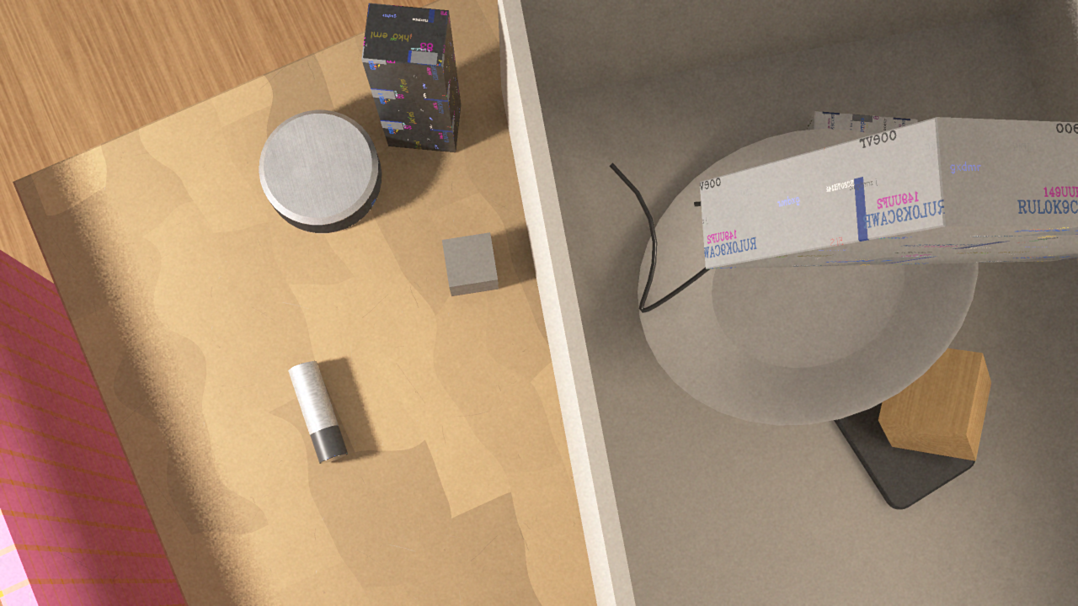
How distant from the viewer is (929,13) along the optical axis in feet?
3.494

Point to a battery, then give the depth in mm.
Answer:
(317,411), 1022 mm

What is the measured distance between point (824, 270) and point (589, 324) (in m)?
0.171

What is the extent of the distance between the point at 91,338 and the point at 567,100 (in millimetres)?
386

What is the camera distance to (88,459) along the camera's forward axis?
1.199m

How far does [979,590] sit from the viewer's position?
1.022 metres

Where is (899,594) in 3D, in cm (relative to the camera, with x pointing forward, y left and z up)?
(102.1, -25.1, -20.3)

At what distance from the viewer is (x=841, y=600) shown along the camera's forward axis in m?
1.019

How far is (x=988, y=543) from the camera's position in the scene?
1.028 m

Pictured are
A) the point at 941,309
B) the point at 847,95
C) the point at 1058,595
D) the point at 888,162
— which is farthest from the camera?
the point at 847,95

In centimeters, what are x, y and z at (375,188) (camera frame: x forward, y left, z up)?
(104.7, 11.7, 8.2)

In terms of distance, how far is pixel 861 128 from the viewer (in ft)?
3.456

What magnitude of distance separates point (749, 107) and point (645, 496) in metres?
0.298

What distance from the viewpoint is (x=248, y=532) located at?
1.027 metres

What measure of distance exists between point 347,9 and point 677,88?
0.836 metres

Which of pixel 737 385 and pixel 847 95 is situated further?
pixel 847 95

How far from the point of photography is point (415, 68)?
906 millimetres

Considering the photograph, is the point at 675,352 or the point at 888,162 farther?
the point at 675,352
